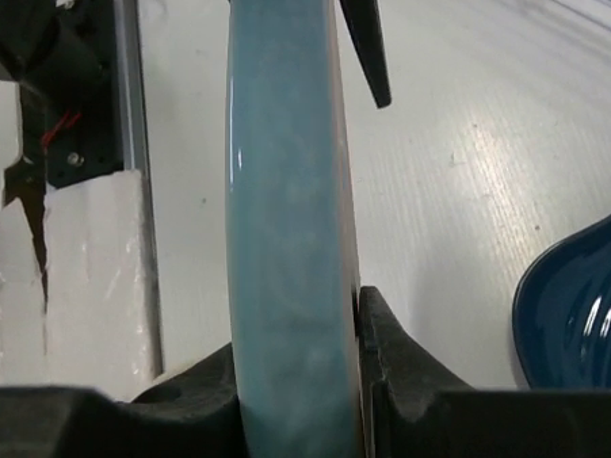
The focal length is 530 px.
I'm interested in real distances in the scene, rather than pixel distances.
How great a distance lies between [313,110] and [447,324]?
28.2cm

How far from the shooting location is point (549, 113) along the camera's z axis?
0.359 meters

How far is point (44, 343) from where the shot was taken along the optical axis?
44.2 centimetres

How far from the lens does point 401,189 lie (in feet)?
1.241

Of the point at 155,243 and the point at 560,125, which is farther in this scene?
the point at 155,243

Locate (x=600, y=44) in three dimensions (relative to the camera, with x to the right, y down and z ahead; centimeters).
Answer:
(21.1, -13.3, 36.1)

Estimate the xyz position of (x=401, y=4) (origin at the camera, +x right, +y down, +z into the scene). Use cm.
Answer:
(7.8, -18.3, 42.7)

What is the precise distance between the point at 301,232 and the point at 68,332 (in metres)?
0.405

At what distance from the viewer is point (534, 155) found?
35.3 cm

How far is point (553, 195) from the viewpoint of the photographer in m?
0.341

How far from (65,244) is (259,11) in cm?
41.9

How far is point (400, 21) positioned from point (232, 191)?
387 millimetres

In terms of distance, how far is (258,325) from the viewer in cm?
7.7

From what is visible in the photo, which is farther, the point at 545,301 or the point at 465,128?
the point at 465,128

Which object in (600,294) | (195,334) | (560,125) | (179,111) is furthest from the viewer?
(179,111)

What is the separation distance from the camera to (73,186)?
472 millimetres

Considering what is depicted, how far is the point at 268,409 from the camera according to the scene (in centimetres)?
7.4
